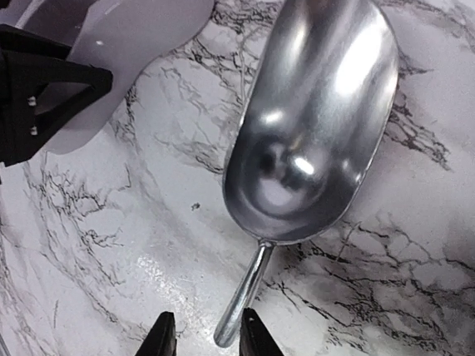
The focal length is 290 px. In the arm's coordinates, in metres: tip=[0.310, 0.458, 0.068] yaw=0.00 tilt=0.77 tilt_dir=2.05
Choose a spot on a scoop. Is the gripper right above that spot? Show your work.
Scoop: at (317, 110)
Going straight down, the gripper lands at: (242, 301)
Offset right in the image: about 0.043 m
Offset up in the image: about 0.087 m
Image right, in the arm's axes = (cos(yaw), sin(yaw)) = (cos(0.00), sin(0.00)) = (1.000, 0.000)
Image up, in the arm's axes = (-sin(yaw), cos(yaw)) = (0.000, 1.000)
Move = offset right * image right + offset up * image up = 0.043 * (1.000, 0.000) + 0.087 * (0.000, 1.000) = (0.043, 0.087) m
Target = tip + move = (0.310, 0.458) + (0.043, 0.087) = (0.353, 0.545) m
Length of the move = sqrt(0.043^2 + 0.087^2) = 0.097 m
Lined up (within 0.02 m)? 0.097 >= 0.02, so no
